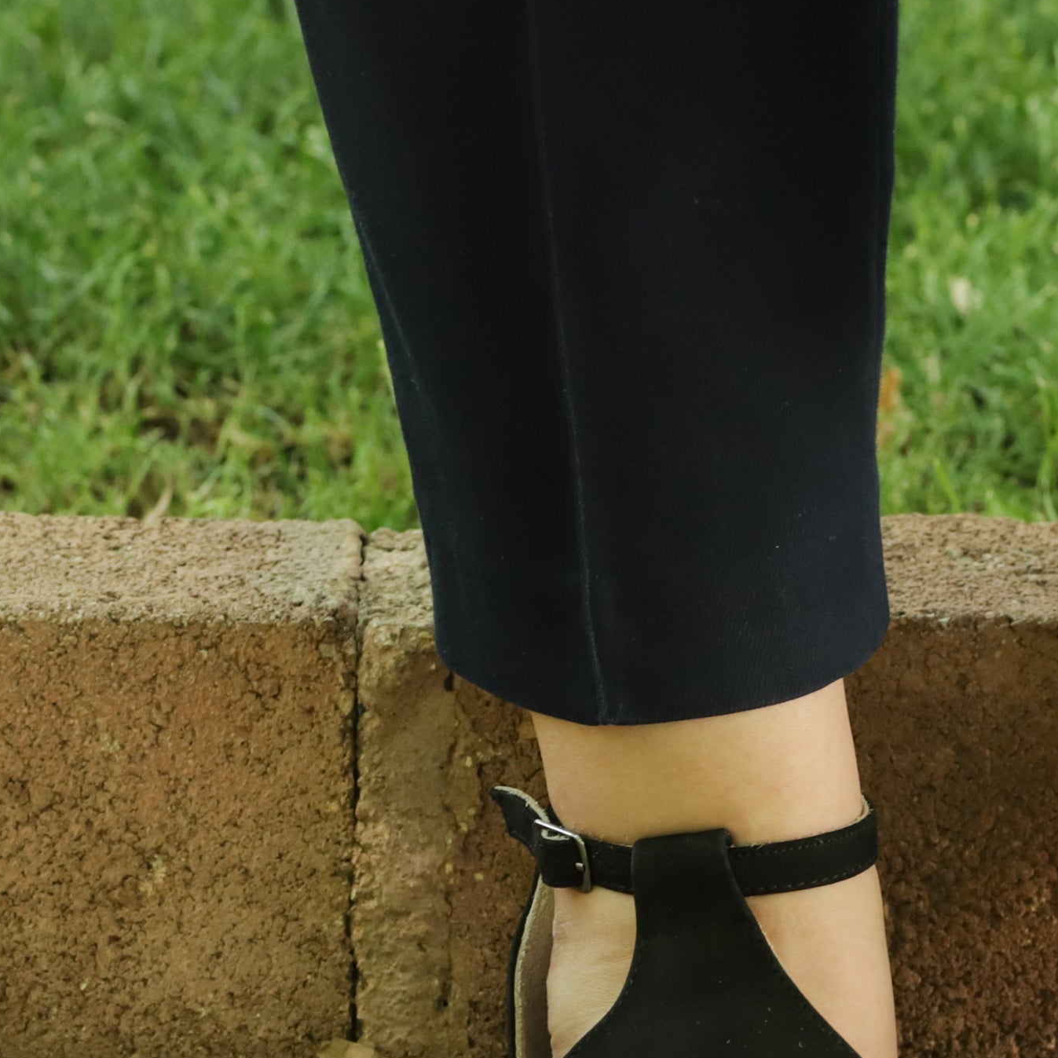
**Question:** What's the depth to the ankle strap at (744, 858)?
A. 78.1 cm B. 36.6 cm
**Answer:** A

